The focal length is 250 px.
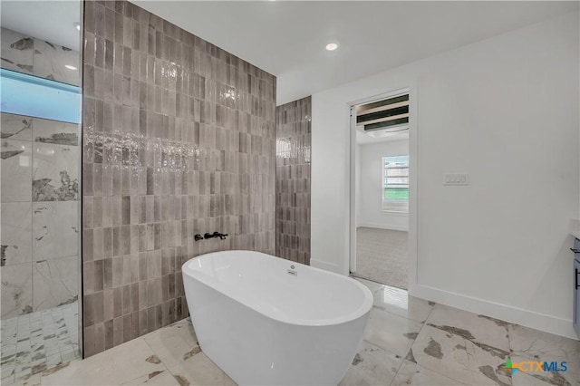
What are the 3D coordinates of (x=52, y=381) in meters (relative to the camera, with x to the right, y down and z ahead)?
(-1.42, 1.13, 1.48)

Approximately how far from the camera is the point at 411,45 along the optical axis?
240 centimetres

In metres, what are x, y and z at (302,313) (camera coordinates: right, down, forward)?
(0.10, 0.95, 1.95)

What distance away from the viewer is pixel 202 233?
2.36m

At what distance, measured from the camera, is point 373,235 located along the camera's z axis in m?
6.11

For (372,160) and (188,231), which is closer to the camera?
(188,231)

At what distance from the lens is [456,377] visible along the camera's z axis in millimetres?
1524

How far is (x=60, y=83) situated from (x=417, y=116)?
3.59 m

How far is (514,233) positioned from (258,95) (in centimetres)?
286

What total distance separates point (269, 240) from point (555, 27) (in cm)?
325

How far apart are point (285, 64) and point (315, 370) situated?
2.80 metres

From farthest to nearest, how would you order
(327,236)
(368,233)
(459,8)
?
(368,233), (327,236), (459,8)

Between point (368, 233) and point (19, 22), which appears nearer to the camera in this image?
point (19, 22)

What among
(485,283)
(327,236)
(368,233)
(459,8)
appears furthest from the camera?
(368,233)

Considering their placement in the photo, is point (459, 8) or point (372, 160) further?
point (372, 160)

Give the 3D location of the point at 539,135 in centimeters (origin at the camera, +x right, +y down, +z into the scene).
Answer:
(208, -48, 206)

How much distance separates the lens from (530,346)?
1832mm

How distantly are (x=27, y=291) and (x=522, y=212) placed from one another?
440cm

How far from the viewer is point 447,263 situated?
250 cm

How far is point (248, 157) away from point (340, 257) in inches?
70.4

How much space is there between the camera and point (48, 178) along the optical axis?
2312mm

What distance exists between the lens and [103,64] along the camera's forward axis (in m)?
1.77

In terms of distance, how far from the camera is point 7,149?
2.12 m
